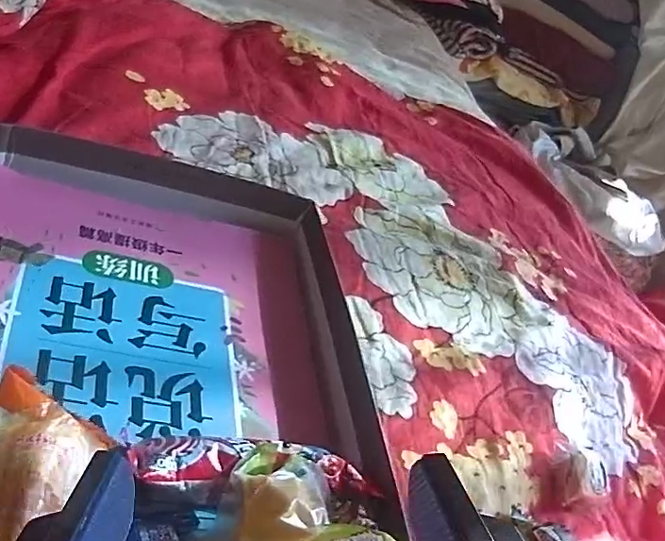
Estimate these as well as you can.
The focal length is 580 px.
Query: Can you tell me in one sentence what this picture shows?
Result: A dark-rimmed shallow box holding a book with Chinese writing and some shiny wrapped packets rests on floral fabric, with the gripper's dark fingertips at the bottom and more cloth in the background.
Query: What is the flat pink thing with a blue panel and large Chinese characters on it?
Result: A Chinese writing practice book
Query: Please tell me the depth of pixel x=631, y=278 as seen from the camera. A rough figure will do.
Result: about 154 centimeters
Query: The grey box lid seen at x=327, y=290 — depth? A rough figure will do.
Result: about 34 centimeters
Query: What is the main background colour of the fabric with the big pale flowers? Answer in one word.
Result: Red
